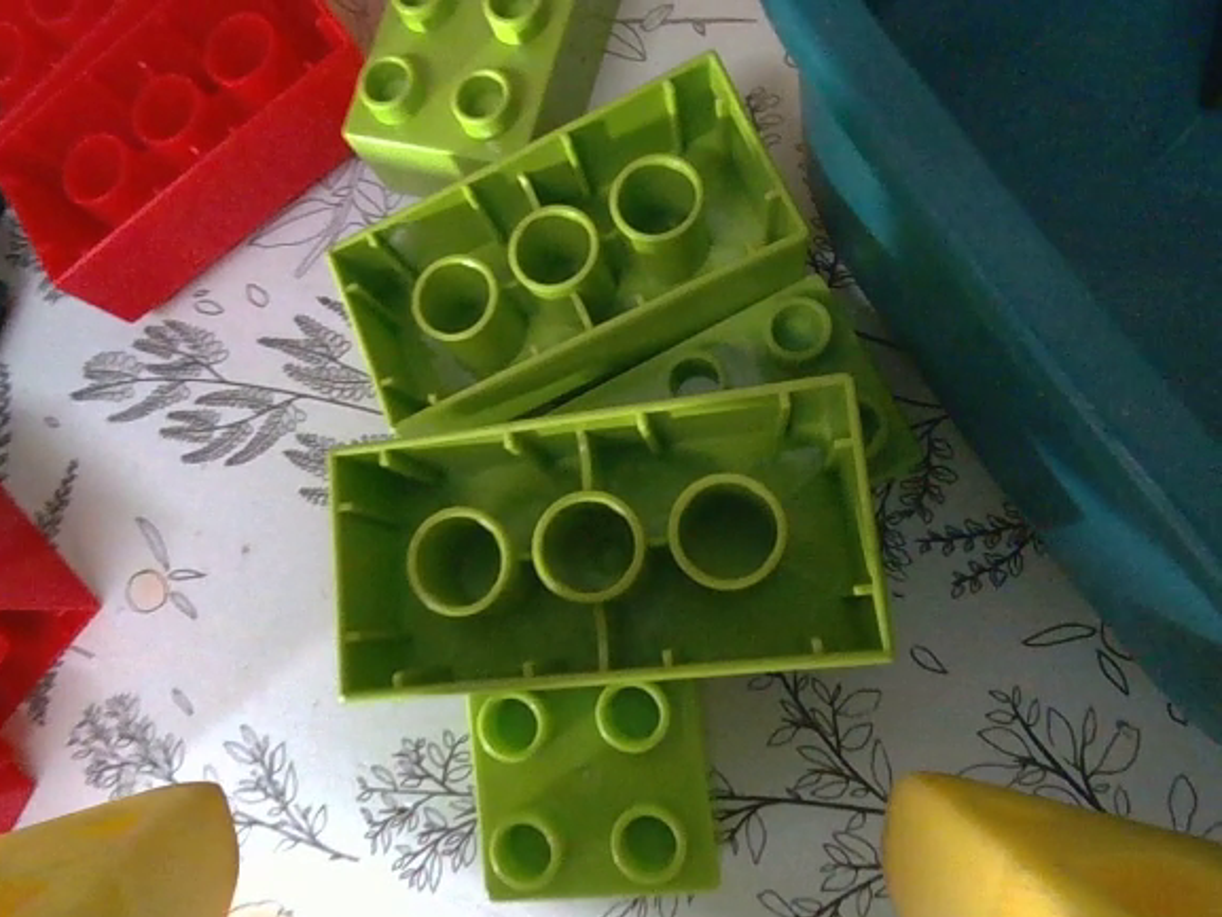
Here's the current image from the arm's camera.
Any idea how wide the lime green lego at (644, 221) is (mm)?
34 mm

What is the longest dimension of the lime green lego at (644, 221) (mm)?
62 mm

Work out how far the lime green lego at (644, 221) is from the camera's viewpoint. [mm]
122 mm

